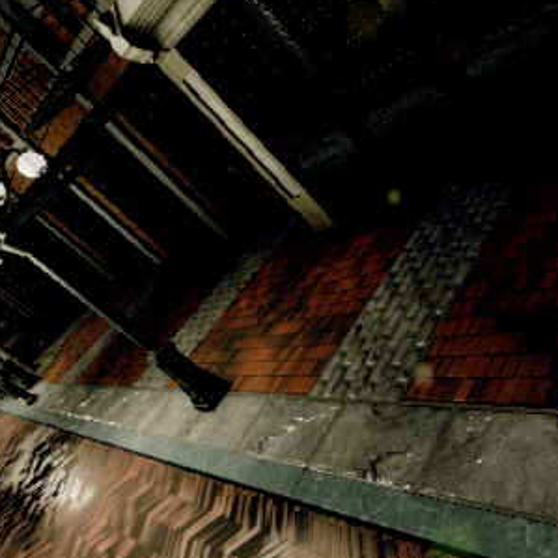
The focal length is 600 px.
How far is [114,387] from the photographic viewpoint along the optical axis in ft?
34.6

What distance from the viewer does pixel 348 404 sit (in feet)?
16.1

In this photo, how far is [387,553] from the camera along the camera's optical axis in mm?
3635

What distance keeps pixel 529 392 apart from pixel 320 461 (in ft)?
5.91

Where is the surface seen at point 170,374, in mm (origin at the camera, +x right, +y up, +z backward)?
(-1072, -1018, -6786)

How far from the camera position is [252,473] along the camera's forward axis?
17.2ft

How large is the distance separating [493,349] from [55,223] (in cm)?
1740

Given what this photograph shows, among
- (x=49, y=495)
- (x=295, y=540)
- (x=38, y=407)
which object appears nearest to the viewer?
(x=295, y=540)

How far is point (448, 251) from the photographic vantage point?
5.47m

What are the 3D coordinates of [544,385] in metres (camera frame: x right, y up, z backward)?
(1.62, -0.66, -3.41)

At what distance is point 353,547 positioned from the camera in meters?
3.90

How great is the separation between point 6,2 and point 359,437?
1031cm

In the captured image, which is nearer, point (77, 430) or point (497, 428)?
point (497, 428)

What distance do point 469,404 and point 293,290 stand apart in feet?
13.8

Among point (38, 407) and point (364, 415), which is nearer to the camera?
point (364, 415)

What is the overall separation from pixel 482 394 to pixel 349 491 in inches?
44.3

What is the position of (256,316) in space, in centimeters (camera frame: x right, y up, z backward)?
(-22, -50, -814)

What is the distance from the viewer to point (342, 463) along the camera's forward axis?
14.4 ft

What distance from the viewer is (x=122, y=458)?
8.31 metres

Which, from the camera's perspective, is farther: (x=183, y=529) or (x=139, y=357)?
(x=139, y=357)

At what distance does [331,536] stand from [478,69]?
13.9ft

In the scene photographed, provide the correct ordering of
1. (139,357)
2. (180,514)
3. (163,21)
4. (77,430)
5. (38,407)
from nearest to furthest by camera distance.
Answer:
(180,514) → (163,21) → (77,430) → (139,357) → (38,407)

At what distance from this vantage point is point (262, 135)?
8.07 metres
